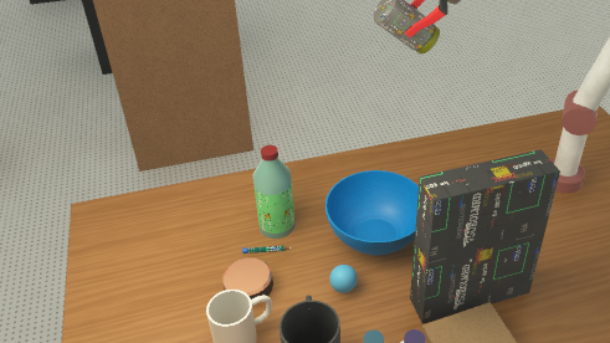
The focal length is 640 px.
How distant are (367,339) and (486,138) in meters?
0.687

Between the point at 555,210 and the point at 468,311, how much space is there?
351mm

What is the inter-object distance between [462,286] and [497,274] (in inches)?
2.49

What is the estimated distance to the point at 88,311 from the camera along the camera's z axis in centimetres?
115.7

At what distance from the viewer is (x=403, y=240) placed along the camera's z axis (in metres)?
1.133

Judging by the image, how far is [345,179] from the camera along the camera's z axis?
1254 mm

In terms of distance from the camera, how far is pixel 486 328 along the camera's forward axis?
102.9cm

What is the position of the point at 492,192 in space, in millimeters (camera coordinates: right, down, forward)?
(274, 31, 922)

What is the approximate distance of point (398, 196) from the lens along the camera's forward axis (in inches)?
49.95

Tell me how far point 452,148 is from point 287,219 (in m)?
0.440

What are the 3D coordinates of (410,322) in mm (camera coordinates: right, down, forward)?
(179, 255, 1093)

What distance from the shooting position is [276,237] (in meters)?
1.255

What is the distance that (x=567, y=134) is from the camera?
1.233 m

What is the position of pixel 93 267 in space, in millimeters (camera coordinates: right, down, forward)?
(-382, 174, 1231)

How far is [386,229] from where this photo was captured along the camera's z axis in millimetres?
1252

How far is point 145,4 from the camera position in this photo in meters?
2.293
